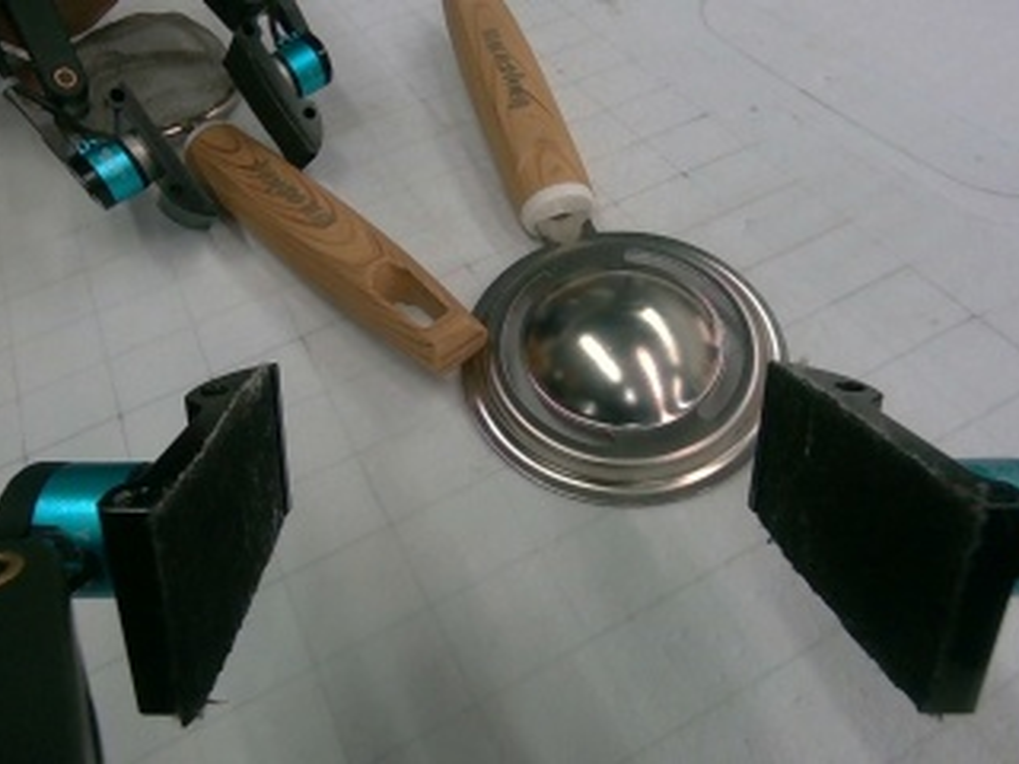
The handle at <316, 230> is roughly 0.8 inches across.
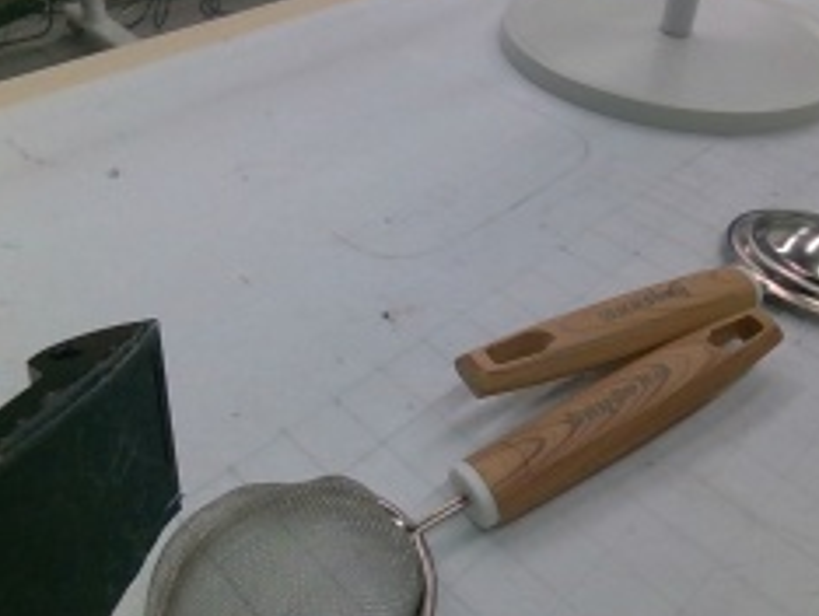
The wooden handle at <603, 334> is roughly 0.8 inches across.
